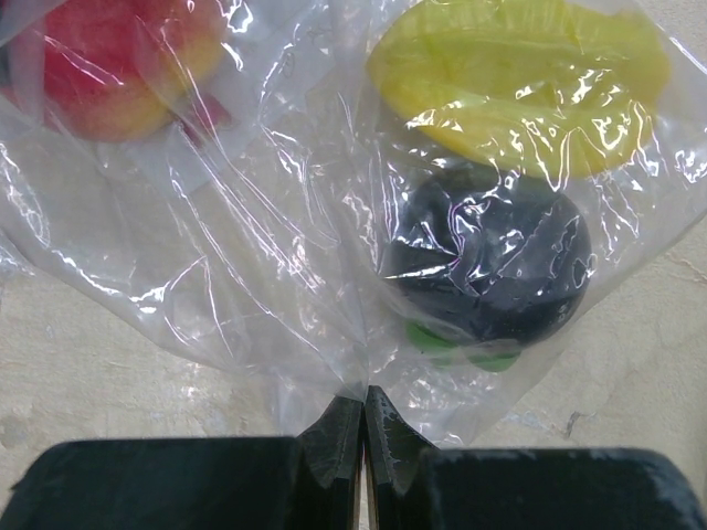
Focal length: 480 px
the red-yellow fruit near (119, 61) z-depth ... 17.6 cm
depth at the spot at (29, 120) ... 18.2 cm
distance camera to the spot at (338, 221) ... 18.9 cm
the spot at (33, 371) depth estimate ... 19.3 cm
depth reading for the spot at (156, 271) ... 19.0 cm
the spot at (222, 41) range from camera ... 18.1 cm
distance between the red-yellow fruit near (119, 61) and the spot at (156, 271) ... 7.8 cm
